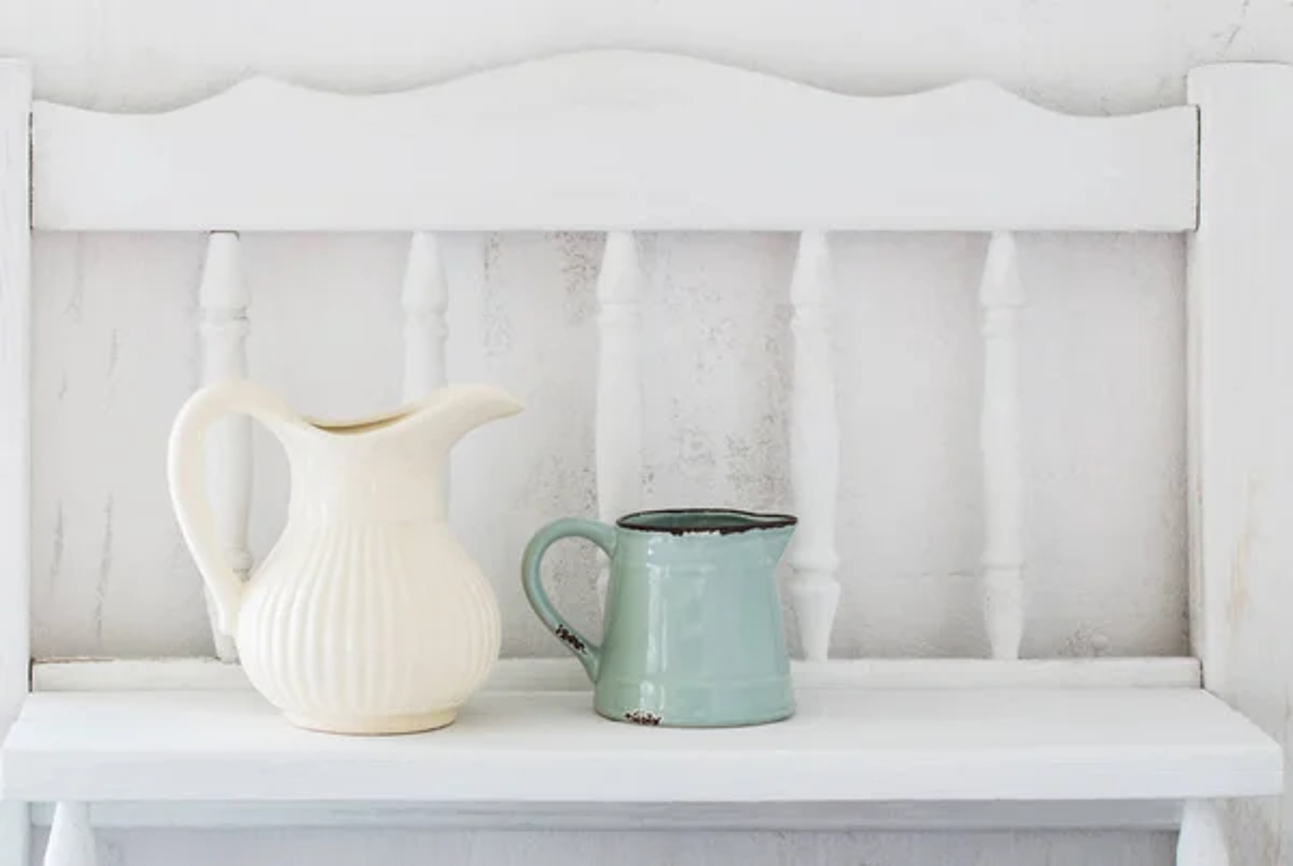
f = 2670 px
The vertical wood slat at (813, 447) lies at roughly 1.84 m from the camera.
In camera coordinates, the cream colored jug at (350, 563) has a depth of 1.67 m.
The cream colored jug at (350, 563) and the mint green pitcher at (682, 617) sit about 0.21 m from each other.
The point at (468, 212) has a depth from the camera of 1.82 m.
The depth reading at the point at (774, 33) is 1.87 m.
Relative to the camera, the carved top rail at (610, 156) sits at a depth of 1.82 m.
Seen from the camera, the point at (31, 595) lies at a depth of 1.87 m.
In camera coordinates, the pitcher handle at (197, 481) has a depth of 1.70 m.
